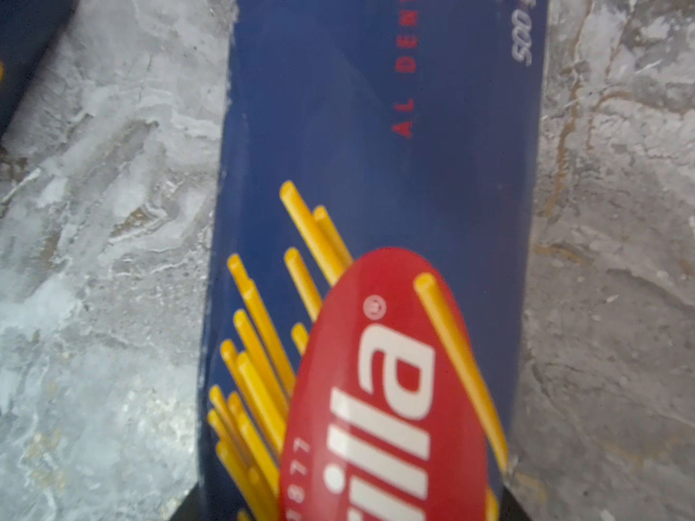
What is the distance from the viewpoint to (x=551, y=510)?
0.103 m

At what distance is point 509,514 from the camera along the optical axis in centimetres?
6.8

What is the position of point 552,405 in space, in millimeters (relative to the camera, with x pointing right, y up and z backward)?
(60, -40, -105)

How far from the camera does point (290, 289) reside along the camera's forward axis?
0.204ft

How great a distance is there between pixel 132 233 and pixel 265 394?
77mm

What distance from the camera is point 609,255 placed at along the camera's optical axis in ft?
0.355

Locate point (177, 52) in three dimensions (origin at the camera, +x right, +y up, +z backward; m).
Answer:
(-0.055, 0.063, -0.113)

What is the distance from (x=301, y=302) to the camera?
6.1 cm

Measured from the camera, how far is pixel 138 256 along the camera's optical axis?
0.356 feet

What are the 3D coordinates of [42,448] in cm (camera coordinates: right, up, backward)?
(-9.2, -5.3, -10.5)

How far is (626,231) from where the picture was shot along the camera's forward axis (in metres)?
0.109

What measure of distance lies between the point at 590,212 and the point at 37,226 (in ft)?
0.564

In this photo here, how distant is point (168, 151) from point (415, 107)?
83mm

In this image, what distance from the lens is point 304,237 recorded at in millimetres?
63

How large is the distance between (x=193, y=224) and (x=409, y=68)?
77mm

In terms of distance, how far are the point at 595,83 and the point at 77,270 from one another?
0.561ft

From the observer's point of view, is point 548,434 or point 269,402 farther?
point 548,434

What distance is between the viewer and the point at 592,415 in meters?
0.105

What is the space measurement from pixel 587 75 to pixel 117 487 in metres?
0.186

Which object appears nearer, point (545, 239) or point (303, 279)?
point (303, 279)
